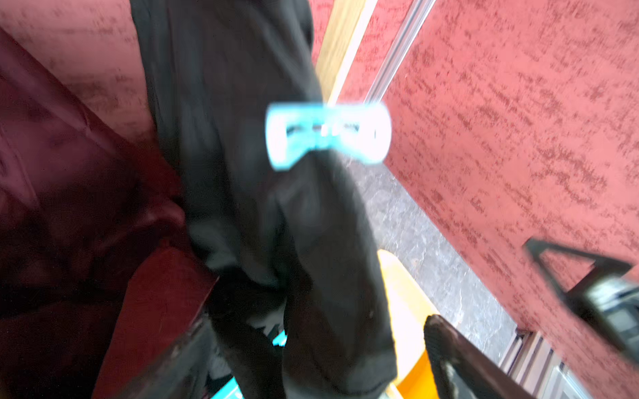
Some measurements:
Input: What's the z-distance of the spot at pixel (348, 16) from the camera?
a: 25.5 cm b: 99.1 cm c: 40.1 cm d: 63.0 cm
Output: a
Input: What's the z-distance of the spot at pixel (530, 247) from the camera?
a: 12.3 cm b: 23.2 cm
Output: b
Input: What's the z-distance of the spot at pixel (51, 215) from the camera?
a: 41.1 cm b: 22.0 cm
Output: b
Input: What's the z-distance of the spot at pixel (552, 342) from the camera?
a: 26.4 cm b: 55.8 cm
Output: b
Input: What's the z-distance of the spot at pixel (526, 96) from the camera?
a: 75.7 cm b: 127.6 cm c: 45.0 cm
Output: c
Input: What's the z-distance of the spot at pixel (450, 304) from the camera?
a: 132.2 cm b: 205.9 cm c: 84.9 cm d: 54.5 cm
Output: d
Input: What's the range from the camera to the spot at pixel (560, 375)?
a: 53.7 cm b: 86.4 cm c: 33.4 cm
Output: a
